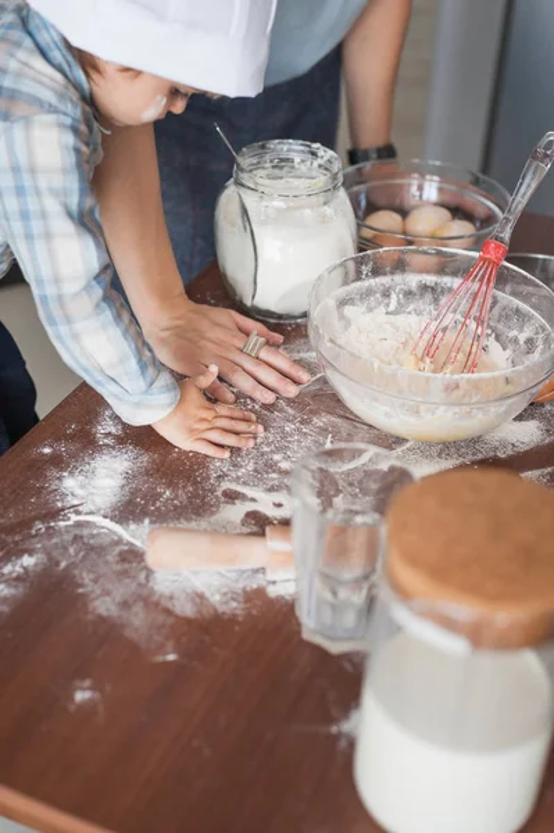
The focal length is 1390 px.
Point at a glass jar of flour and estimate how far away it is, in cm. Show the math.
Position in the image: (282, 225)
Edge pixels: (261, 317), (300, 142)
Size in pixels = sqrt((300 - 261)^2 + (317 - 142)^2) = 179 px
Physical size ≈ 17.0 cm
Distance from the camera = focal length * physical size / size in pixels = 1390 * 17.0 / 179 = 132.0 cm
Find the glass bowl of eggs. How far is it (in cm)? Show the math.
Position in the image: (422, 204)
Edge pixels: (350, 199), (503, 210)
Size in pixels = sqrt((503 - 350)^2 + (210 - 199)^2) = 153 px
Physical size ≈ 16.5 cm
Distance from the camera = focal length * physical size / size in pixels = 1390 * 16.5 / 153 = 149.9 cm
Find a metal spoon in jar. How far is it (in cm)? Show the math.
Position in the image: (243, 217)
Edge pixels: (215, 122), (253, 304)
Size in pixels = sqrt((253 - 215)^2 + (304 - 122)^2) = 186 px
Physical size ≈ 17.5 cm
Distance from the camera = focal length * physical size / size in pixels = 1390 * 17.5 / 186 = 130.8 cm
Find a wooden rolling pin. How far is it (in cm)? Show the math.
Position in the image: (221, 551)
Edge pixels: (146, 547), (292, 554)
Size in pixels = sqrt((292 - 146)^2 + (554 - 547)^2) = 146 px
Physical size ≈ 11.0 cm
Distance from the camera = focal length * physical size / size in pixels = 1390 * 11.0 / 146 = 104.7 cm
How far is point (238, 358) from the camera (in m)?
1.27
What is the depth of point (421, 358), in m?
1.23
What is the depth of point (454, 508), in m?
0.89
